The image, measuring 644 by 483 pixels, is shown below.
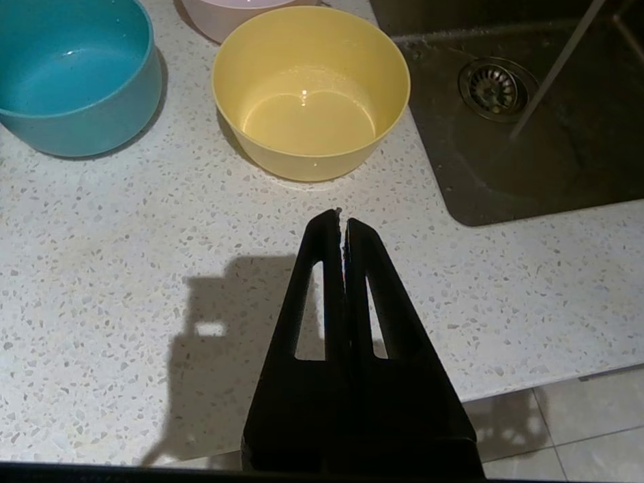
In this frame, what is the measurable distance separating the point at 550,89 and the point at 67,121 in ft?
1.18

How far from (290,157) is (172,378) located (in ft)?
0.47

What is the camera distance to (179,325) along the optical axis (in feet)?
0.85

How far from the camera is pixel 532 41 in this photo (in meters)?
0.39

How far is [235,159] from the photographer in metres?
0.31

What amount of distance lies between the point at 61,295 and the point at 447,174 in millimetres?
269

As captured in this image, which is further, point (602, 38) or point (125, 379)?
point (602, 38)

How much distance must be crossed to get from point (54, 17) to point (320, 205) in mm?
230

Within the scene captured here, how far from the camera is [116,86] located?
1.038 feet

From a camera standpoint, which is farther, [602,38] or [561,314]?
[602,38]

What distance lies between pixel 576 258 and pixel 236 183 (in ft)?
0.76

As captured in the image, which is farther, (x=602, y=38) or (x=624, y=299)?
(x=602, y=38)

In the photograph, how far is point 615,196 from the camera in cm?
32.8

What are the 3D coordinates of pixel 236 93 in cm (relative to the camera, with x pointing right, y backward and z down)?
(-6.1, -31.2, -10.4)

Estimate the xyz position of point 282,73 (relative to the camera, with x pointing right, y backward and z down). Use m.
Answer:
(-0.031, -0.337, -0.128)

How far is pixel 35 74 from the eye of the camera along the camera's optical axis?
31.2 cm

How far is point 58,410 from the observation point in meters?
0.23

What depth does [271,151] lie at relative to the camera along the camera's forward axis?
0.860 ft

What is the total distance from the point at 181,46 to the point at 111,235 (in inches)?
6.60

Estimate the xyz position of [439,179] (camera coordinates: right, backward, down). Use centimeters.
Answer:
(8.3, -32.2, -4.4)

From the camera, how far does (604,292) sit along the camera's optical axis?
295mm
